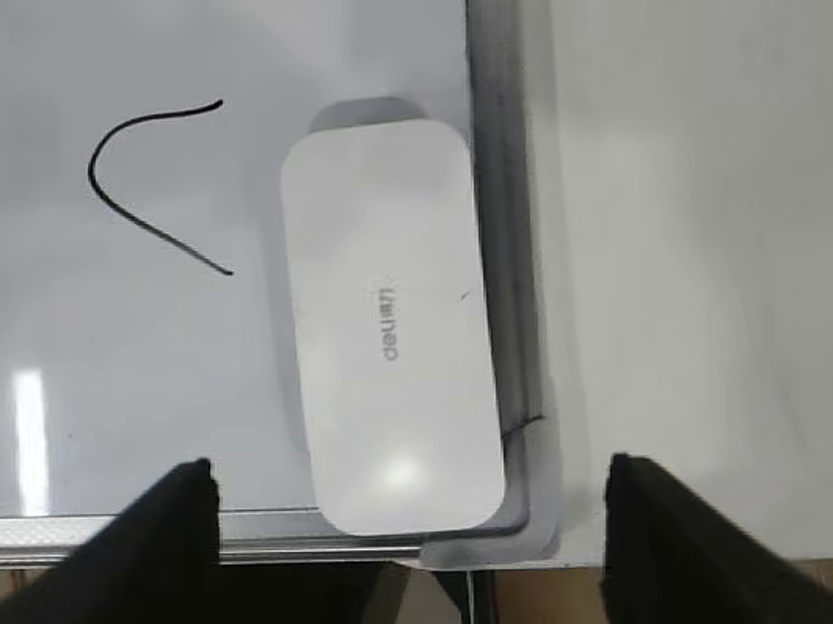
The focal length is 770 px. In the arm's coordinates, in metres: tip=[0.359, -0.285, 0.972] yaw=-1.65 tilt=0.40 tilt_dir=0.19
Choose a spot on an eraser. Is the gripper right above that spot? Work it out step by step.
Eraser: at (391, 322)
Going straight down, the gripper lands at: (441, 414)
Offset right in the picture ≈ -0.015 m
Offset up in the picture ≈ 0.028 m
Picture right, in the arm's axes = (cos(yaw), sin(yaw)) = (cos(-1.65), sin(-1.65)) = (-0.079, -0.997)
Picture up, in the arm's axes = (-sin(yaw), cos(yaw)) = (0.997, -0.079)
Move = offset right × picture right + offset up × picture up = -0.015 × (-0.079, -0.997) + 0.028 × (0.997, -0.079) = (0.029, 0.013) m
Goal = tip + move = (0.359, -0.285) + (0.029, 0.013) = (0.388, -0.272) m
Distance to move = √(0.029² + 0.013²) = 0.032 m
Lined up (within 0.02 m)? 0.032 ≥ 0.02, so no
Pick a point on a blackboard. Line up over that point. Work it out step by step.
Blackboard: at (3, 188)
Going straight down, the gripper lands at: (441, 414)
Offset right in the picture ≈ -0.163 m
Offset up in the picture ≈ 0.076 m
Picture right, in the arm's axes = (cos(yaw), sin(yaw)) = (cos(-1.65), sin(-1.65)) = (-0.079, -0.997)
Picture up, in the arm's axes = (-sin(yaw), cos(yaw)) = (0.997, -0.079)
Move = offset right × picture right + offset up × picture up = -0.163 × (-0.079, -0.997) + 0.076 × (0.997, -0.079) = (0.089, 0.157) m
Goal = tip + move = (0.359, -0.285) + (0.089, 0.157) = (0.448, -0.128) m
Distance to move = √(0.089² + 0.157²) = 0.180 m
Already lined up (within 0.02 m)? 0.180 ≥ 0.02, so no
